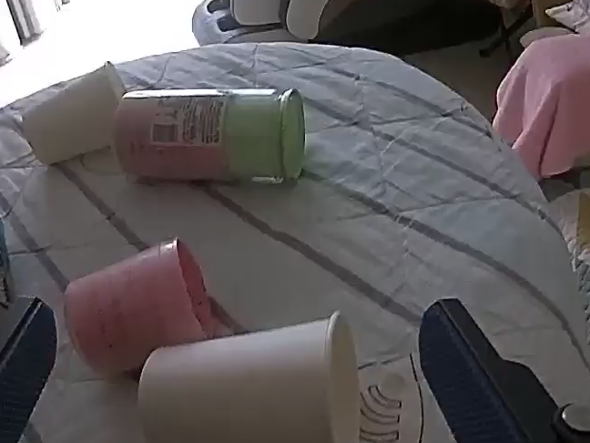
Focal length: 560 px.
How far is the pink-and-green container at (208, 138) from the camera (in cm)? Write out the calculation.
Physical size ≈ 6.5 cm
Opposite edges: (209, 88), (209, 181)
Apparent size = 181 - 88 = 93 px
Depth = focal length · physical size / apparent size = 560 · 6.5 / 93 = 39.1 cm
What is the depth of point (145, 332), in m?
0.263
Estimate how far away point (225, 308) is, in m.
0.317
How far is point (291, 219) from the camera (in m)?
0.370
